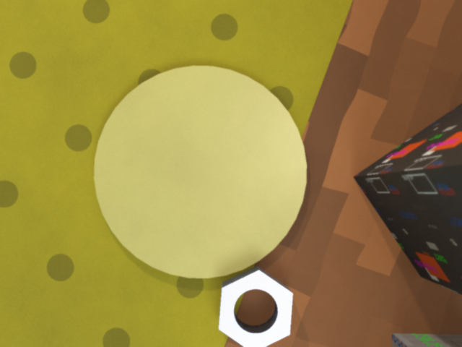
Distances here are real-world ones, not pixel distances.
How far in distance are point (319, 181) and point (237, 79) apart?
0.206 feet

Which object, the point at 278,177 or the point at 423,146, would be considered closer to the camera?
the point at 423,146

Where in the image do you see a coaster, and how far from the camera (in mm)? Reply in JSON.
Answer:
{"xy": [200, 171], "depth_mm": 291}

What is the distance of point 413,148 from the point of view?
251mm

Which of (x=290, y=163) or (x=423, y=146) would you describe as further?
(x=290, y=163)

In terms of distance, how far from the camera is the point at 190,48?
11.72 inches

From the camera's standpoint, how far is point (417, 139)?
10.75 inches

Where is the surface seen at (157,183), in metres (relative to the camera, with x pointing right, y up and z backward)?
(-0.035, -0.005, -0.291)

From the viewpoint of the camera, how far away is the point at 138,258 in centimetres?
29.0

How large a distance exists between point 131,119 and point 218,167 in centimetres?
4.7

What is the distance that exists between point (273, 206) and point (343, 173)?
3.8cm

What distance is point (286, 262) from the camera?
29.4 cm

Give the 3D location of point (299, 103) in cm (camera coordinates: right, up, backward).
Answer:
(3.4, 3.4, -29.7)

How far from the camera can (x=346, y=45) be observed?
29.8cm

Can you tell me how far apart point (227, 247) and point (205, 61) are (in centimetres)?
9.0

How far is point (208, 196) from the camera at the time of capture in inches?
11.45

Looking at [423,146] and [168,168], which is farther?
[168,168]

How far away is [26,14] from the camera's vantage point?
29.7cm
